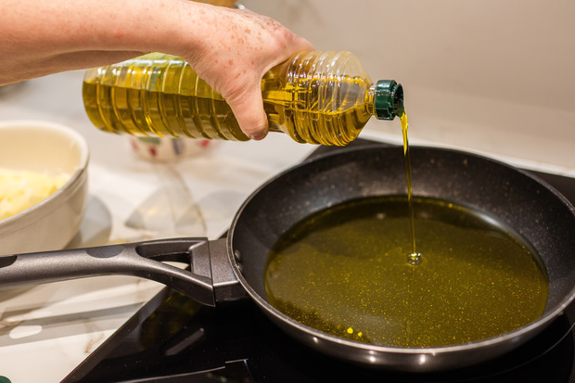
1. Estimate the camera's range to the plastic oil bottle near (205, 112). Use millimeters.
approximately 652 mm
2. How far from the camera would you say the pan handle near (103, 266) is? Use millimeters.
approximately 605 mm
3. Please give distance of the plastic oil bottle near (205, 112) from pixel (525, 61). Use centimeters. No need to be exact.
approximately 32 cm
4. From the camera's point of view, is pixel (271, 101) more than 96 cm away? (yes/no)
no
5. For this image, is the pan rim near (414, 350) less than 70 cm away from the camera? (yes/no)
yes
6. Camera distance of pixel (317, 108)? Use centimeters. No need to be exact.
approximately 61 cm
